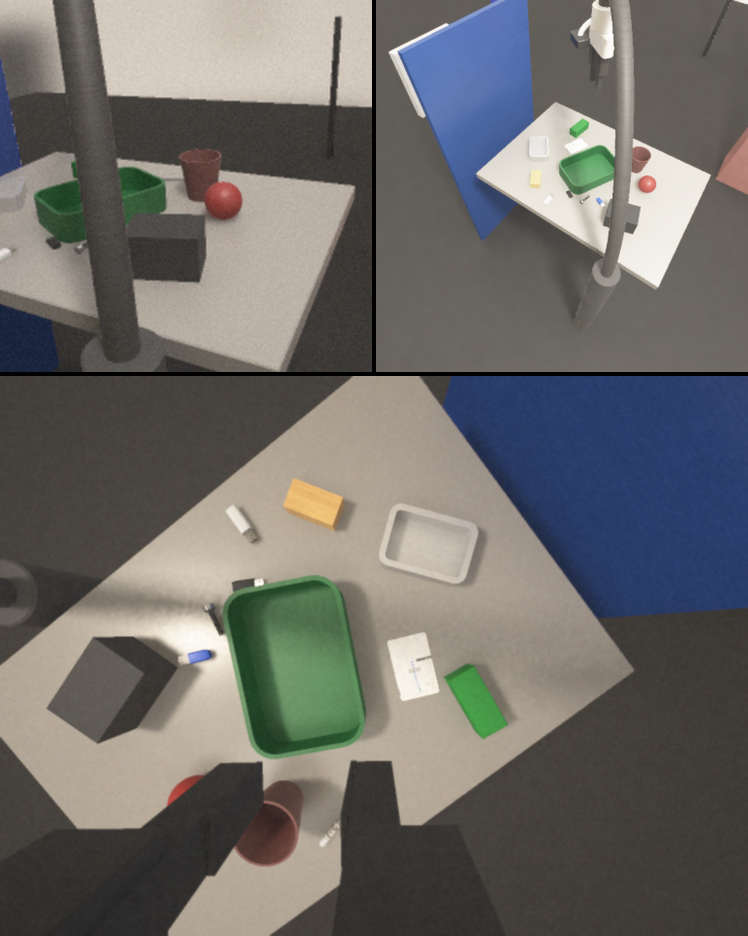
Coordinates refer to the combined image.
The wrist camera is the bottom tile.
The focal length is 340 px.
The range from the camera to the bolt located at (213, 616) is 18.3 in.
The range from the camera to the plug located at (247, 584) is 18.2 in.
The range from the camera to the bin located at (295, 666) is 18.7 in.
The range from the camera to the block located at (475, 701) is 17.3 in.
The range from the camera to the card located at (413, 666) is 18.7 in.
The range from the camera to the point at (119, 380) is 48.0 in.
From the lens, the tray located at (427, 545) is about 18.2 in away.
